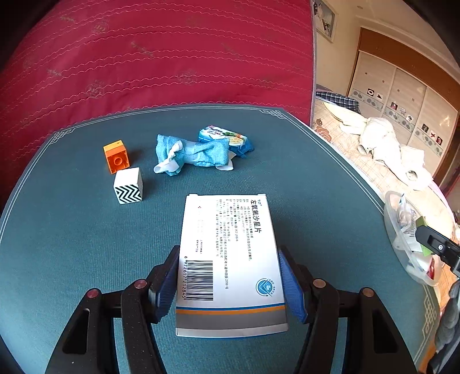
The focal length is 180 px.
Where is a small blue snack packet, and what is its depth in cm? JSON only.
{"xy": [240, 144], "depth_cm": 27.6}
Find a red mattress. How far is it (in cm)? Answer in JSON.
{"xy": [232, 66], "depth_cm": 50.0}
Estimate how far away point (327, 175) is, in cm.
30.3
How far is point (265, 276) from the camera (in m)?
0.10
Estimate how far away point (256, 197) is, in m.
0.14
